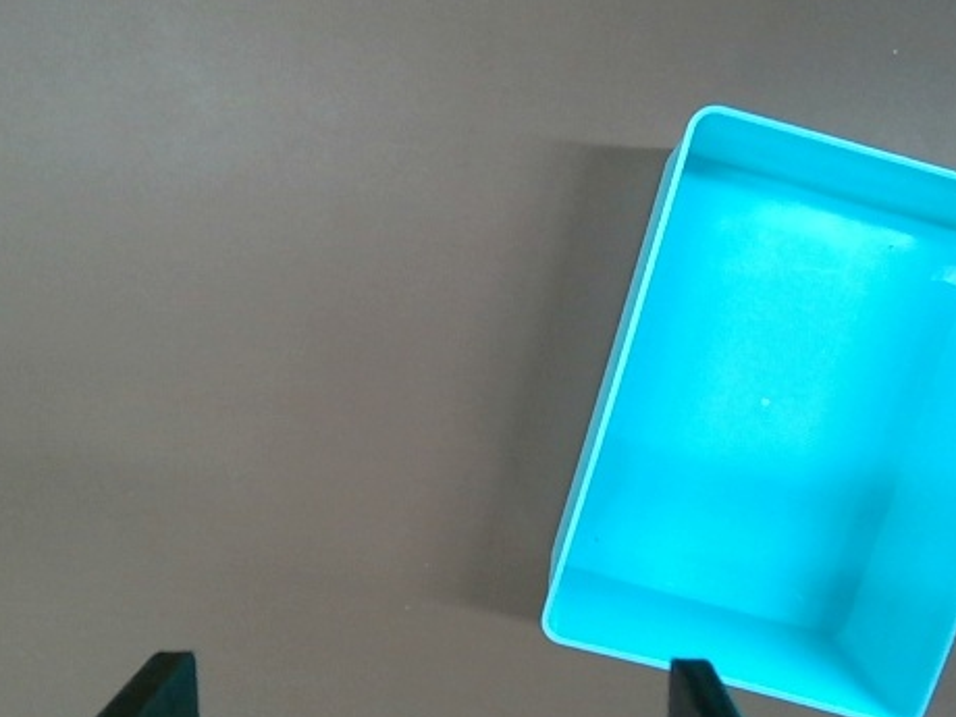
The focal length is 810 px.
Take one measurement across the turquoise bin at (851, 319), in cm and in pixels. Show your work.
Actual size ≈ 31.7 cm
Edge pixels: (745, 686), (901, 156)
Size in the image = √((901 − 745)² + (686 − 156)²) = 552 px
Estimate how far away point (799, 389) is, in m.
0.551
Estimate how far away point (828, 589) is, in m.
0.572
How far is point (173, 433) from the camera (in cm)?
56.9
